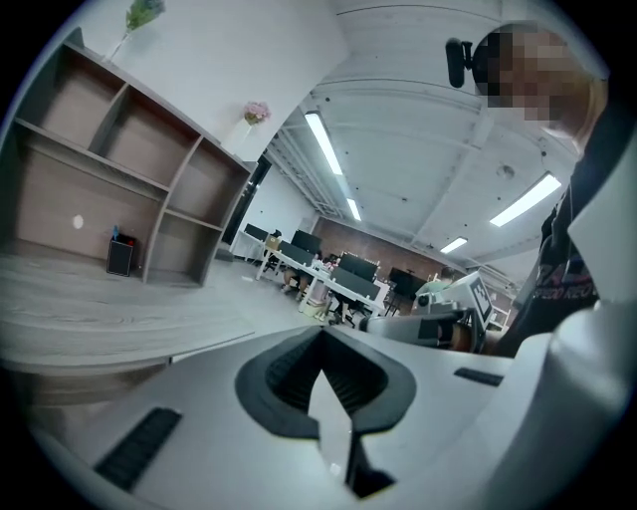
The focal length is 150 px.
the spot at pixel (x=424, y=312) z distance from camera: 18 centimeters
distant one of the spot at pixel (x=257, y=249), the spot at pixel (x=241, y=274): The spot at pixel (x=257, y=249)
the spot at pixel (x=286, y=219) depth from viewpoint: 448 centimeters
camera proximity the spot at pixel (x=216, y=208) vs the spot at pixel (x=300, y=185): The spot at pixel (x=216, y=208)
